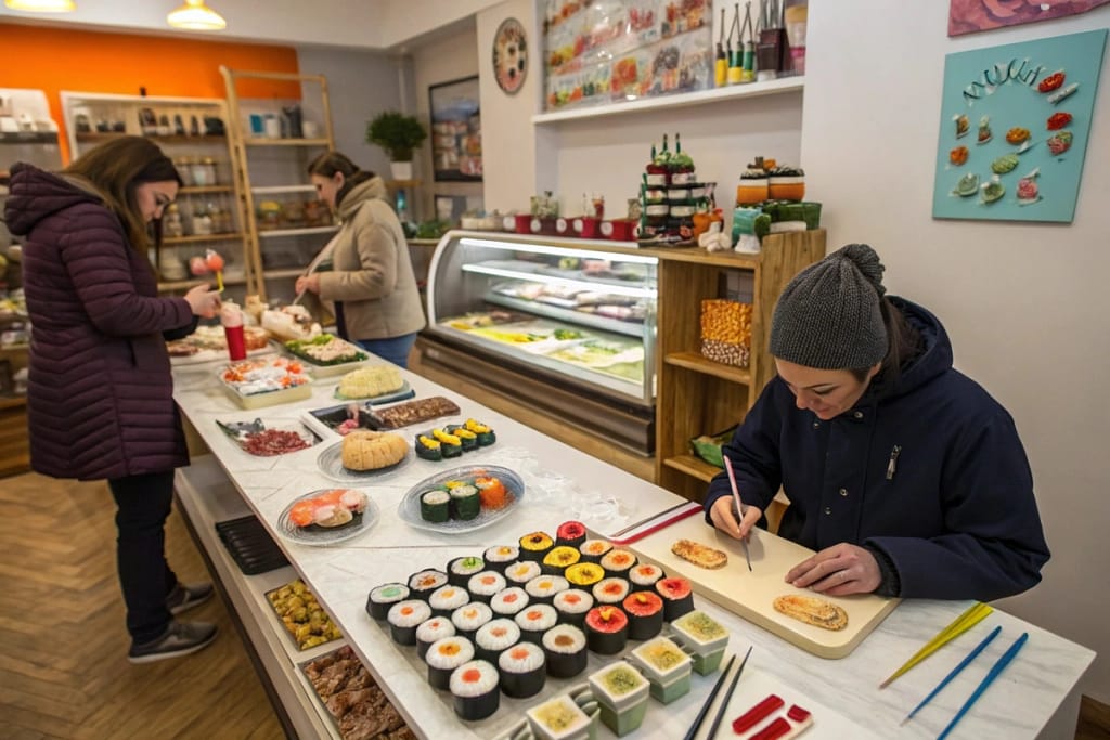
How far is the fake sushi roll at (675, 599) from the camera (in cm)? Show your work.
Edge pixels: (668, 576), (680, 618)
Real size ≈ 8.6 cm
Size in the image = √((680 − 668)² + (618 − 576)²) = 44 px
Focal length ≈ 690 px
Distance from the camera = focal length × real size ÷ size in the image = 690 × 8.6 ÷ 44 = 134.9 cm
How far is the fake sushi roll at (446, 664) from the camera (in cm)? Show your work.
Edge pixels: (467, 639), (431, 686)
Real size ≈ 10.6 cm
Size in the image = √((467 − 431)² + (686 − 639)²) = 59 px
Distance from the camera = focal length × real size ÷ size in the image = 690 × 10.6 ÷ 59 = 124.0 cm
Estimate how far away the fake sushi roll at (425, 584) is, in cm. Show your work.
Edge pixels: (407, 582), (448, 582)
Real size ≈ 8.6 cm
Size in the image = 448 − 407 = 41 px
Distance from the camera = focal length × real size ÷ size in the image = 690 × 8.6 ÷ 41 = 144.7 cm
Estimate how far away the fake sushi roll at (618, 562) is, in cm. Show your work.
Edge pixels: (607, 574), (630, 550)
Real size ≈ 7.1 cm
Size in the image = √((630 − 607)² + (574 − 550)²) = 33 px
Distance from the camera = focal length × real size ÷ size in the image = 690 × 7.1 ÷ 33 = 148.5 cm
